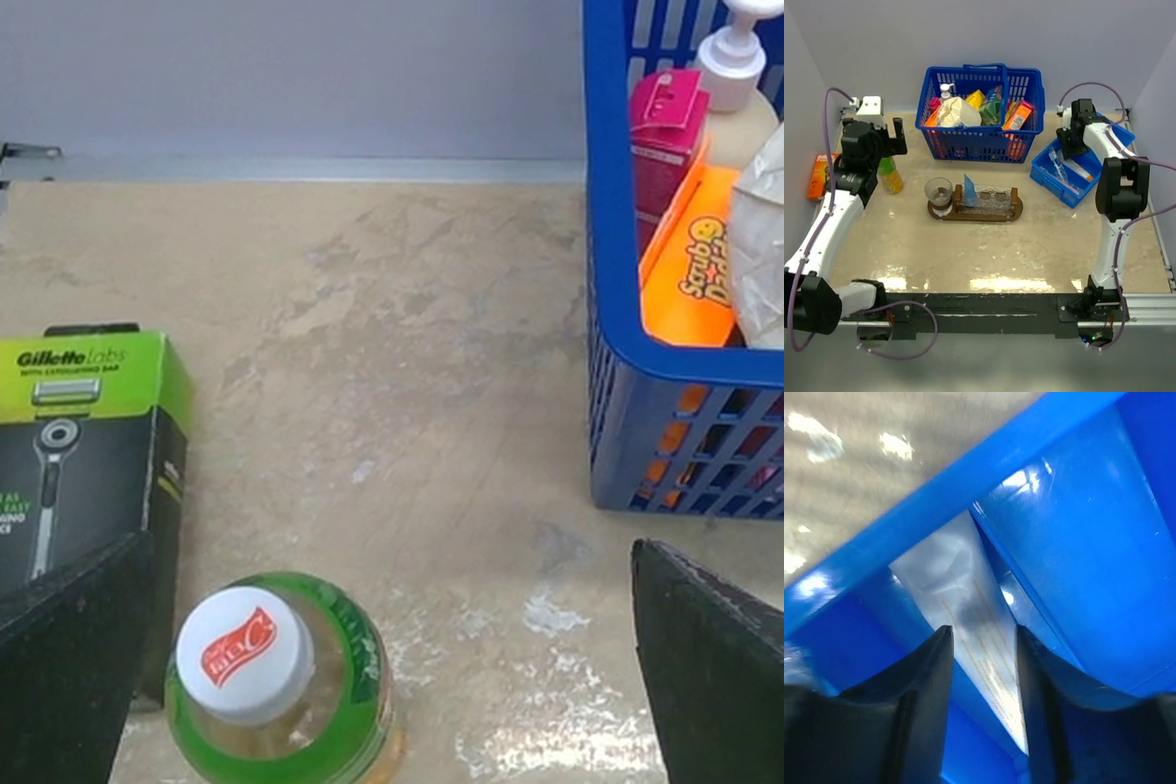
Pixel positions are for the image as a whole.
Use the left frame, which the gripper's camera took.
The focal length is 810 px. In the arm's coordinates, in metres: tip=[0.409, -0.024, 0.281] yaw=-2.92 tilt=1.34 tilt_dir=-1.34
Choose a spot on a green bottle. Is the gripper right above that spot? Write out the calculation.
Green bottle: at (277, 685)
Where the gripper would land: (427, 738)
Offset right in the picture: about -0.029 m
Offset up in the picture: about -0.014 m (measured in the arm's xy plane; from this camera angle, the point appears above the landing spot)
Picture right, in the arm's axes = (cos(yaw), sin(yaw)) = (cos(-2.92), sin(-2.92)) = (-0.976, -0.220)
Picture up, in the arm's axes = (-sin(yaw), cos(yaw)) = (0.220, -0.976)
Move = offset right * picture right + offset up * picture up = -0.029 * (-0.976, -0.220) + (-0.014) * (0.220, -0.976) = (0.025, 0.020) m
New position = tip + move = (0.409, -0.024) + (0.025, 0.020) = (0.434, -0.004) m
Distance to move = sqrt(0.025^2 + 0.020^2) = 0.032 m
Lined up (within 0.02 m)? 0.032 >= 0.02, so no
